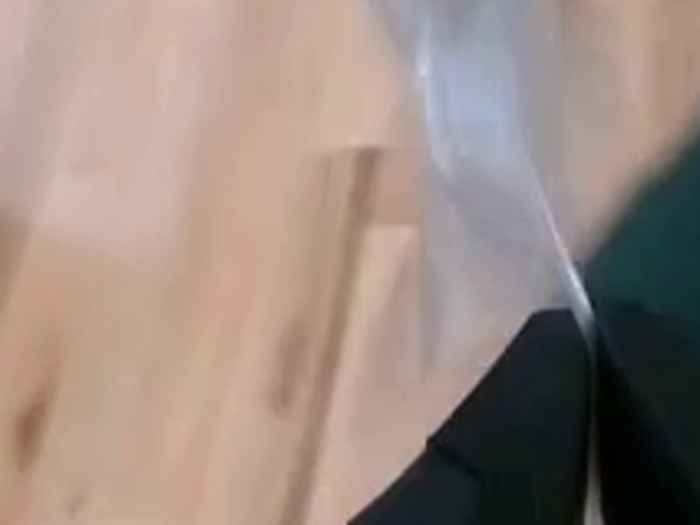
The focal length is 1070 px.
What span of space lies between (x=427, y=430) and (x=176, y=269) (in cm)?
13.8

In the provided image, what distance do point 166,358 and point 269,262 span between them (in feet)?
0.176

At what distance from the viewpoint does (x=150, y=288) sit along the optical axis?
0.438 metres

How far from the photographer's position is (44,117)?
521 mm

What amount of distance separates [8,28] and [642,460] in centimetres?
54.1

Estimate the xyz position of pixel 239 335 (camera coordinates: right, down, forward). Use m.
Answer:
(-0.039, 0.026, 0.404)

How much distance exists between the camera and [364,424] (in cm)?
36.0

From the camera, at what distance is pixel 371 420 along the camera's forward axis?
35.9 centimetres

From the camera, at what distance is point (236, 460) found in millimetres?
384

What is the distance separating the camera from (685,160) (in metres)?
0.158

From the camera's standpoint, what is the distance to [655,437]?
78mm

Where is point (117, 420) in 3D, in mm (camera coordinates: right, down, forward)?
(-85, 58, 421)

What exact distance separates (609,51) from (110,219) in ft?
0.736

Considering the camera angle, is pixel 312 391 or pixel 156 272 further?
pixel 156 272

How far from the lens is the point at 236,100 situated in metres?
0.453

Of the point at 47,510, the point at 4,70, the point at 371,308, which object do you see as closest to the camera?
the point at 371,308

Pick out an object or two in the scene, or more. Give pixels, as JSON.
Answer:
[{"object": "thin clear plastic bag", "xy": [463, 37]}]

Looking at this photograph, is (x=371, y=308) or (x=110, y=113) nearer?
(x=371, y=308)
